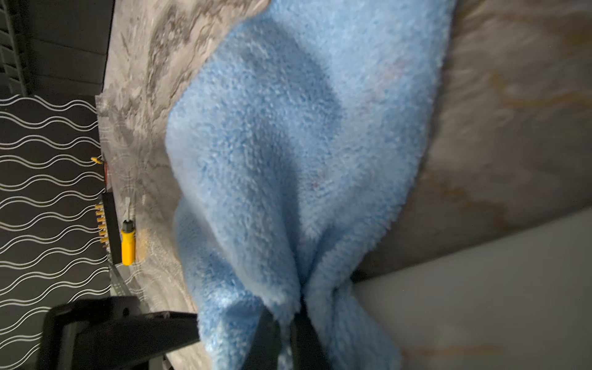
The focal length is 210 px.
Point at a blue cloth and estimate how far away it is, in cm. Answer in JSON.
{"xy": [321, 75], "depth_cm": 7.9}
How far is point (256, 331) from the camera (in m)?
0.07
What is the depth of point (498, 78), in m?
0.06
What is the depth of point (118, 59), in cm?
31.1
